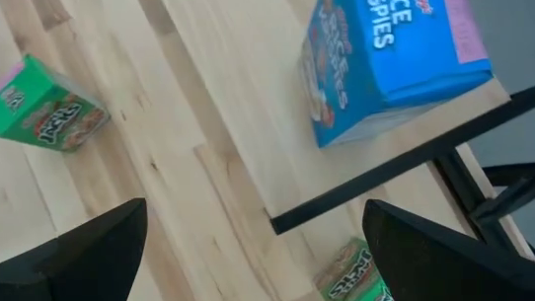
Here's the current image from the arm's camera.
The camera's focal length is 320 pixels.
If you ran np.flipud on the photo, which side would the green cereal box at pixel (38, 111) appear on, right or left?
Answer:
left
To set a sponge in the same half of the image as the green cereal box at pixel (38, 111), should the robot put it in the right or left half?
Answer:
left
